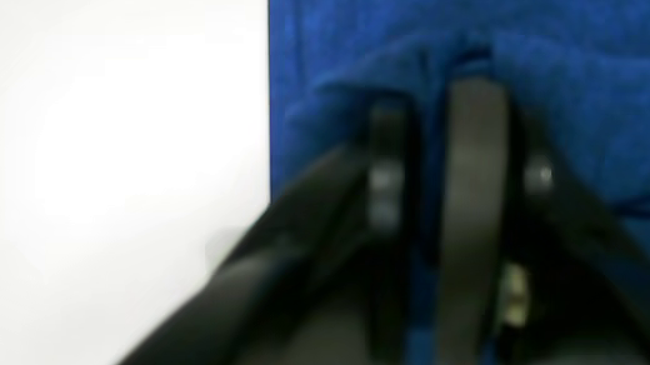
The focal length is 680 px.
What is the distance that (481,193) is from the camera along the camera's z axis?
95 mm

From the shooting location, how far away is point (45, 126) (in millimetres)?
195

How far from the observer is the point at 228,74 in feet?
0.641

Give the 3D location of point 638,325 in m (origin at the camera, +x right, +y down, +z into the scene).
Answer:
(0.033, 0.015, 0.067)

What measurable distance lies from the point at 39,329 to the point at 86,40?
3.01 inches

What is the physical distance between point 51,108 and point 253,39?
5.5 centimetres

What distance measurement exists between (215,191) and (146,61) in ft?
0.135

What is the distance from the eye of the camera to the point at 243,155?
19.0 cm

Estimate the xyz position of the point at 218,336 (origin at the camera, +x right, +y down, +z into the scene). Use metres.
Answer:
(-0.010, 0.015, 0.072)

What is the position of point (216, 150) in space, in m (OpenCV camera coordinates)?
(-0.027, -0.009, 0.191)

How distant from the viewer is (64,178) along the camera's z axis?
19.1 cm

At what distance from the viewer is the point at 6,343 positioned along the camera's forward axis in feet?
0.602

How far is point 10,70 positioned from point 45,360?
0.077 meters

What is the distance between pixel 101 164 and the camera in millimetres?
192

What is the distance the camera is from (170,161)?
19.1 cm

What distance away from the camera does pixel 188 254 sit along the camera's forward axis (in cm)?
18.5
